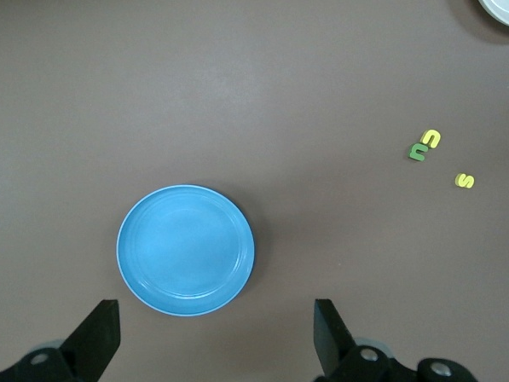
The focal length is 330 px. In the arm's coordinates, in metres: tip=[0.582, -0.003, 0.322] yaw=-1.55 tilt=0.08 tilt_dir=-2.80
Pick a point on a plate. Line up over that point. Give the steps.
Plate: at (186, 251)
Where the gripper would land: (226, 187)
Error right in the picture: about -0.062 m
Error up in the picture: about -0.093 m
Picture right, in the arm's axes = (cos(yaw), sin(yaw)) = (cos(-1.55), sin(-1.55)) = (0.021, -1.000)
Picture up, in the arm's axes = (-sin(yaw), cos(yaw)) = (1.000, 0.021)
Move = error right * picture right + error up * picture up = -0.062 * (0.021, -1.000) + (-0.093) * (1.000, 0.021) = (-0.094, 0.060) m
New position = tip + move = (0.582, -0.003) + (-0.094, 0.060) = (0.488, 0.057) m
Length of the move = sqrt((-0.094)^2 + 0.060^2) = 0.112 m
Lined up before the move (within 0.02 m)? 0.112 >= 0.02, so no
